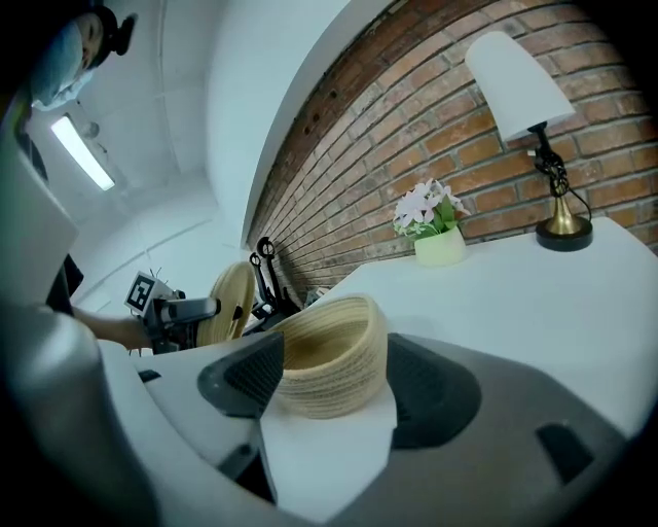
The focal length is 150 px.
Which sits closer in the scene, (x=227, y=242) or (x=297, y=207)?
(x=297, y=207)

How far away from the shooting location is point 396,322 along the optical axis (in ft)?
0.853

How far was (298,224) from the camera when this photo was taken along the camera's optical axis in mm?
954

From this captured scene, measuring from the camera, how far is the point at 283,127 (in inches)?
20.79

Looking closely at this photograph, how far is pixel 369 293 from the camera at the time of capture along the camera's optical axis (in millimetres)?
413

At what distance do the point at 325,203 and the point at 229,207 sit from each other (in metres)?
1.607

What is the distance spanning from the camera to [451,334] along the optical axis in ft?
0.566

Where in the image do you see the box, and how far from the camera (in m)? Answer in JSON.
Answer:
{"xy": [331, 355], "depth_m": 0.235}

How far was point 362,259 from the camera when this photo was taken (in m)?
0.688

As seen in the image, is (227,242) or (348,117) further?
(227,242)

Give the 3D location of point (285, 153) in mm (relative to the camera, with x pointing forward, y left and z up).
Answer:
(722, 249, 567)

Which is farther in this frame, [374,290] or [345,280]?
[345,280]

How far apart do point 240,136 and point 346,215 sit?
0.812m

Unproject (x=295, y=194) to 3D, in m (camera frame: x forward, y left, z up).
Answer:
(0.824, 0.203, 0.369)

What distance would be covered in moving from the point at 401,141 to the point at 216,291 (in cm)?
55.1

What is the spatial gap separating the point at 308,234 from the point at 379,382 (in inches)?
33.22

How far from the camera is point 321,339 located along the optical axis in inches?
10.00

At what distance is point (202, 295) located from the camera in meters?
2.007
